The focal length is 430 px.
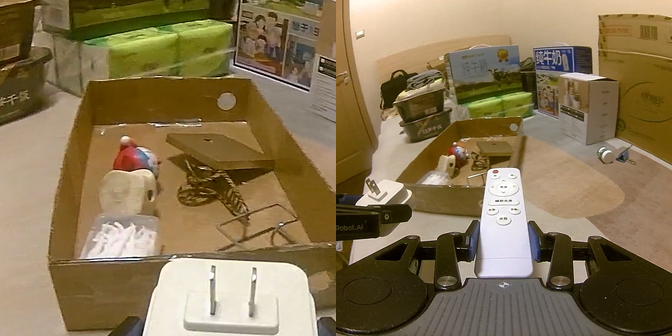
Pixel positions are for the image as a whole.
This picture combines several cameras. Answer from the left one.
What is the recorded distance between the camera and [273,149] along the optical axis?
0.458 metres

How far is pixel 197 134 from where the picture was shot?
48.6 cm

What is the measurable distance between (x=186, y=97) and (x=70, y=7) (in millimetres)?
217

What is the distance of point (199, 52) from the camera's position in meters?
0.678

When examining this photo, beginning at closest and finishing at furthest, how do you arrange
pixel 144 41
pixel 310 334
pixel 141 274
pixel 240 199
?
pixel 310 334, pixel 141 274, pixel 240 199, pixel 144 41

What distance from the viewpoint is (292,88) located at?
699 mm

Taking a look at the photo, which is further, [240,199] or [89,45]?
[89,45]

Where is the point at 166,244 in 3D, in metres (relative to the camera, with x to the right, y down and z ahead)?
(-0.002, 0.064, 0.357)

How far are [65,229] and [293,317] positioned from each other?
0.224m

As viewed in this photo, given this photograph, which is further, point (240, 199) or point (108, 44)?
point (108, 44)

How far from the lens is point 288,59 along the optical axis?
70.4 centimetres

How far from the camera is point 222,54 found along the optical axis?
28.29 inches

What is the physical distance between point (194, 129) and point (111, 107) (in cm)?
11.1

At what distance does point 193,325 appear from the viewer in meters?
0.122

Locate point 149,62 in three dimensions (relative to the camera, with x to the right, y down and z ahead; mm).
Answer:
(-30, -156, 617)

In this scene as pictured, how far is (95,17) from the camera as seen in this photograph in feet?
1.962

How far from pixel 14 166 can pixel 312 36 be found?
49.6cm
